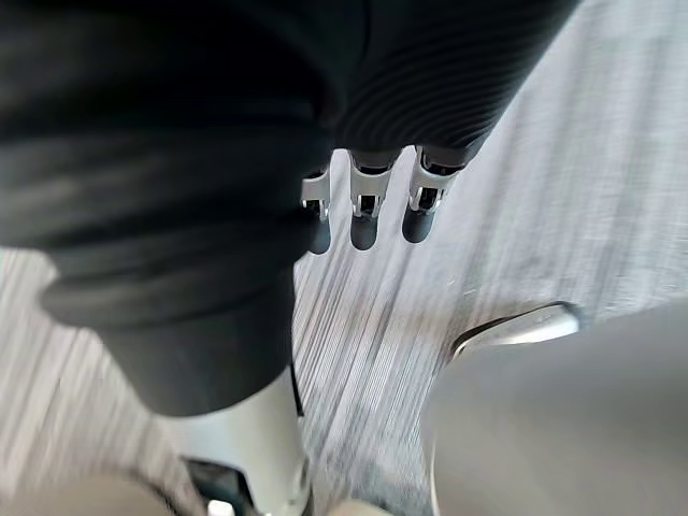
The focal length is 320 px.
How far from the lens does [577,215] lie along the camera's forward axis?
45.6 cm

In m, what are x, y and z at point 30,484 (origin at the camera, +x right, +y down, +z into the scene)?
(-0.738, 0.515, 0.759)

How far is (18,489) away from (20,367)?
30.0 centimetres

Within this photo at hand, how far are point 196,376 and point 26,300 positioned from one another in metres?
1.140

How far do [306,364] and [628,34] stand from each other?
27.77 inches

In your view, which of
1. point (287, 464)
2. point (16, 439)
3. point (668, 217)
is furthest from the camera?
point (16, 439)

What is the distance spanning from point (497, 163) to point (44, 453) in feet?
3.745

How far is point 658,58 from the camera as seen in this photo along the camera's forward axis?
0.442 m

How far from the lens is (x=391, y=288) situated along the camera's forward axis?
532 millimetres

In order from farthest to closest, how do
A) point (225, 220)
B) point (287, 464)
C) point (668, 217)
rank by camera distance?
point (668, 217) > point (287, 464) > point (225, 220)

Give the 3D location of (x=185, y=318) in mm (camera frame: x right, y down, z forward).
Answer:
(-25, 8, 54)

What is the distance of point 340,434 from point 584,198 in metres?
0.509

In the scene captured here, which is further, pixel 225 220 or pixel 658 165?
pixel 658 165

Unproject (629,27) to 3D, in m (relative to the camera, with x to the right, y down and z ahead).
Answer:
(0.429, -0.358, 0.459)

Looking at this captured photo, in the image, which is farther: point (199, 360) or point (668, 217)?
point (668, 217)

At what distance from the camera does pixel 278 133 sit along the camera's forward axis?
5.1 cm

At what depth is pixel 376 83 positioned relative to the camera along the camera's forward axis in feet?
0.203

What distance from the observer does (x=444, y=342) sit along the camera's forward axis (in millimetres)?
491

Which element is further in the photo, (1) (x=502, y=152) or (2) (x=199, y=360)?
(1) (x=502, y=152)

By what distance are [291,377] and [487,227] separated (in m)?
0.491

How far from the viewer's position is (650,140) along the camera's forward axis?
0.436 m

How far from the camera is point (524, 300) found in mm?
462

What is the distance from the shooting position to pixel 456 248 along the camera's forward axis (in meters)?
0.507
